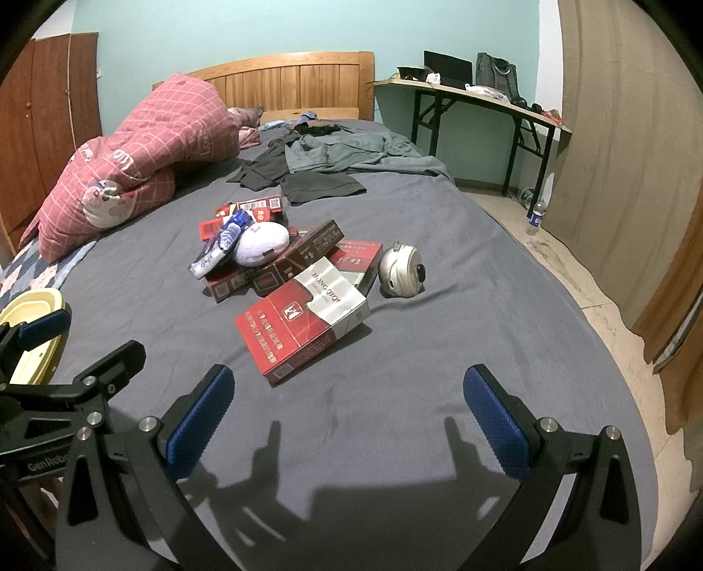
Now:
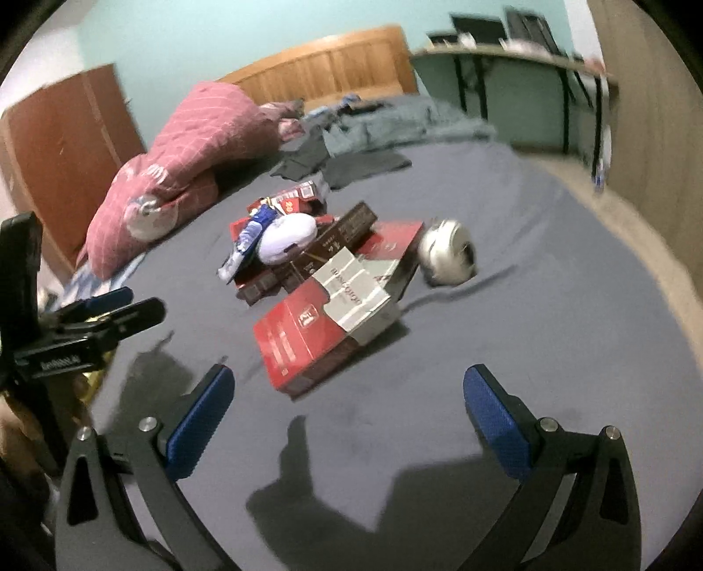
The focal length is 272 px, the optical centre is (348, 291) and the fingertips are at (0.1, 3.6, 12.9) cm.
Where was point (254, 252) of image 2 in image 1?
[232, 252]
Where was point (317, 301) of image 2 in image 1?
[300, 299]
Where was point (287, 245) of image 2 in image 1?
[266, 249]
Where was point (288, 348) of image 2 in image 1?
[275, 338]
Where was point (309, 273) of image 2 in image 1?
[288, 276]
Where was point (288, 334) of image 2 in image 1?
[273, 326]
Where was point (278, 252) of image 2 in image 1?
[256, 254]
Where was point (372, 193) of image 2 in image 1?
[330, 213]
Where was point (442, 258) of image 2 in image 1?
[401, 274]
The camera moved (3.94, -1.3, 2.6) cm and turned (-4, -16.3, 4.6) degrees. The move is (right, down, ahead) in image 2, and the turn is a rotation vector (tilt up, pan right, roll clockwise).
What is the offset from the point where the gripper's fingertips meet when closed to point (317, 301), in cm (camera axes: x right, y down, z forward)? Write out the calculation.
Same point in image 1: (300, 299)
Lens distortion: small
Corrected for the turn = (300, 299) rotated by (4, 16.3, -4.6) degrees = (378, 281)
Shift in x = 378 - 317 = 61 px
Pixels from centre = 378 - 348 = 30 px
Depth = (focal length * move right - pixels from centre * move ahead) / shift = (272 * 3.94 - 30 * 2.6) / 61 = (1071.68 - 78) / 61 = 993.68 / 61 = 16.3 cm
Right of the camera = (x - centre x) * depth / focal length = (317 - 348) * 16.3 / 272 = -1.9 cm
Down from the camera = (y - centre y) * depth / focal length = (301 - 291) * 16.3 / 272 = 0.6 cm
Offset = (right, down, depth) - fingertips = (-1.9, 0.6, 16.3) - (0.1, 3.6, 12.9) = (-2.0, -3.0, 3.4) cm
Between the fingers? no
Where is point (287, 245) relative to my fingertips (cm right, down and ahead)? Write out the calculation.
Same point in image 1: (266, 249)
Lens distortion: small
Corrected for the turn = (266, 249) rotated by (4, 16.3, -4.6) degrees = (341, 235)
Shift in x = 341 - 287 = 54 px
Pixels from centre = 341 - 348 = -7 px
Depth = (focal length * move right - pixels from centre * move ahead) / shift = (272 * 3.94 - (-7) * 2.6) / 54 = (1071.68 - (-18.2)) / 54 = 1089.88 / 54 = 20.2 cm
Right of the camera ≈ -4.7 cm
Down from the camera ≈ -3.5 cm
Offset = (right, down, depth) - fingertips = (-4.7, -3.5, 20.2) - (0.1, 3.6, 12.9) = (-4.8, -7.1, 7.3) cm
Between the fingers? no
